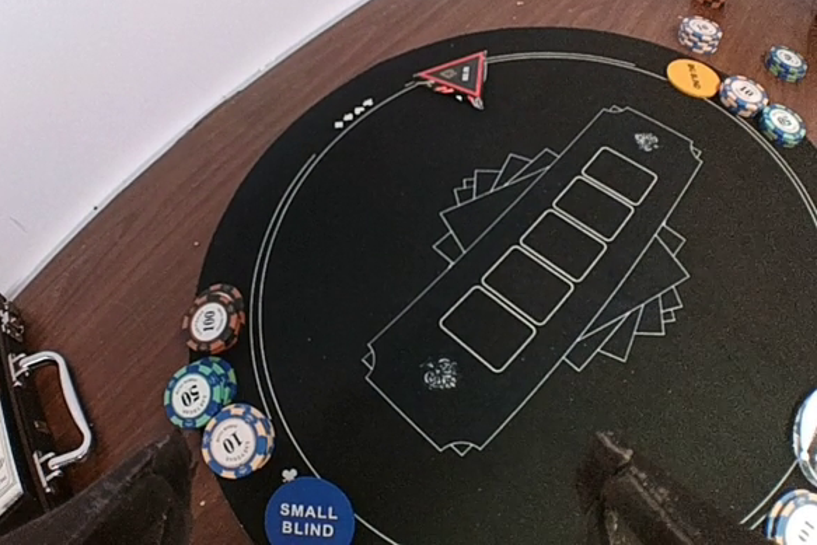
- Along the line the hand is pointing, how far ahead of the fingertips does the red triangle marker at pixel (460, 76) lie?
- About 322 millimetres.
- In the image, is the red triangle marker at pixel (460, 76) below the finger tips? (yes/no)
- No.
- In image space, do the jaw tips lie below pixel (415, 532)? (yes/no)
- No.
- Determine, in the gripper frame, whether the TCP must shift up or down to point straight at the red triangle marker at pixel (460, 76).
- Up.
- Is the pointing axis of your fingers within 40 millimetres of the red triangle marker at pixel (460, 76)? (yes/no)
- No.
